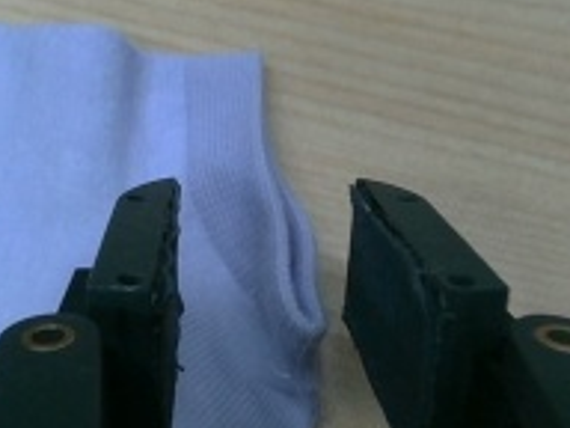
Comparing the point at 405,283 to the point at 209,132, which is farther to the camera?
the point at 209,132

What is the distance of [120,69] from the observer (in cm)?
13.8

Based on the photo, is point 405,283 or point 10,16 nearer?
point 405,283

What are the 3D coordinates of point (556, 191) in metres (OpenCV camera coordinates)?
(0.052, -0.004, 0.130)

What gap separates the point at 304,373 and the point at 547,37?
0.09m

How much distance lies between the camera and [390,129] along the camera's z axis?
5.33 inches

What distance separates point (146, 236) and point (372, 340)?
0.03m

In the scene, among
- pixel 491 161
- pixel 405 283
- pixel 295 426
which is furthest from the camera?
pixel 491 161

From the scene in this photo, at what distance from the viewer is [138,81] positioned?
0.452 feet

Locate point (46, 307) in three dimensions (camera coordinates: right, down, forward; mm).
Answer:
(-45, 18, 118)

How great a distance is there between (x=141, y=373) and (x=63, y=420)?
1.6 cm

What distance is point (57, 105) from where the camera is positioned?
0.14 m

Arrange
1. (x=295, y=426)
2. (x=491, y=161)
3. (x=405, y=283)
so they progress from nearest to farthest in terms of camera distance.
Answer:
(x=405, y=283), (x=295, y=426), (x=491, y=161)

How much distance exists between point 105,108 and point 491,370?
94 mm

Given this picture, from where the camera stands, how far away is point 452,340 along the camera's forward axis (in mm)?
72

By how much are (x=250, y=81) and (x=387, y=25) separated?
0.03 meters

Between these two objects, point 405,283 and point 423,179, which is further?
point 423,179

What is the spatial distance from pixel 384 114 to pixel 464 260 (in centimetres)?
6.5

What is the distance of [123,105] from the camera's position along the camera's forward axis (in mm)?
135

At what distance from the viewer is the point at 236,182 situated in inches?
4.97

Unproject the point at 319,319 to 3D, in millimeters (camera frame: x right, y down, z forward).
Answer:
(6, 19, 118)

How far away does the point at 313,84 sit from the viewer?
0.458 ft

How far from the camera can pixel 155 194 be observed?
0.09 m
